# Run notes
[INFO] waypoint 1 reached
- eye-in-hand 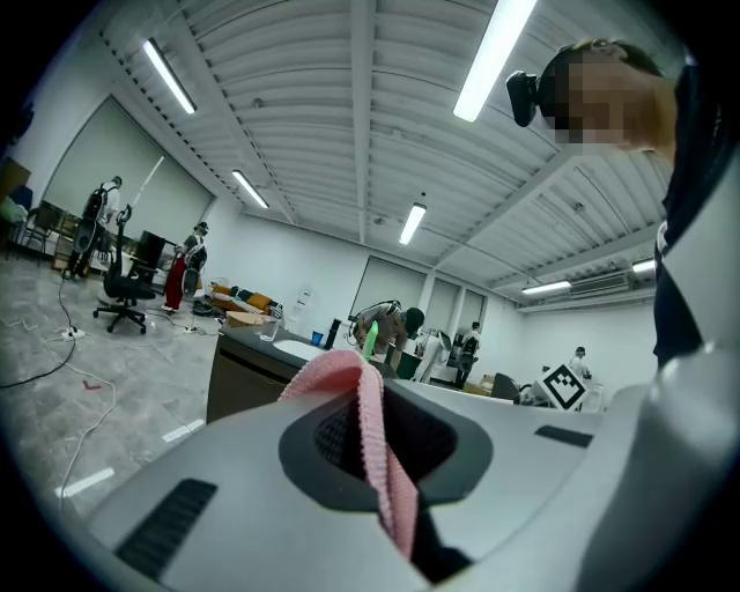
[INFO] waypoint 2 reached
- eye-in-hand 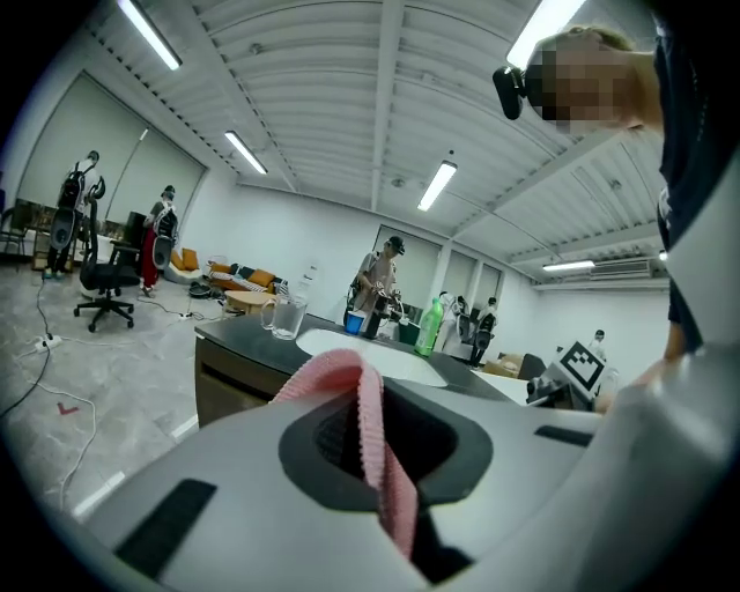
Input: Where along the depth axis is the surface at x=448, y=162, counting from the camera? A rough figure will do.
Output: 5 ft.
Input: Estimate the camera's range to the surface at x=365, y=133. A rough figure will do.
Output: 6 ft.
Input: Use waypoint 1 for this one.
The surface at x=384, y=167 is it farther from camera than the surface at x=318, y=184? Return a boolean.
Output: False
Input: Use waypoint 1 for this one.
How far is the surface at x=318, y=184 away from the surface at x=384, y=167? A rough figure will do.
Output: 4 ft.
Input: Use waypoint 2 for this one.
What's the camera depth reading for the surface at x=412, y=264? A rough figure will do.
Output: 13 ft.
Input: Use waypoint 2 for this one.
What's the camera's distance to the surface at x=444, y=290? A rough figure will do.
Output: 13 ft.
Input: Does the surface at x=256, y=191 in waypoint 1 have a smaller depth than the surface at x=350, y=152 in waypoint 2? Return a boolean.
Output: False
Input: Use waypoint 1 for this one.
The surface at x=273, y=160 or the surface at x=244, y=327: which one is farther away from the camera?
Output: The surface at x=273, y=160.
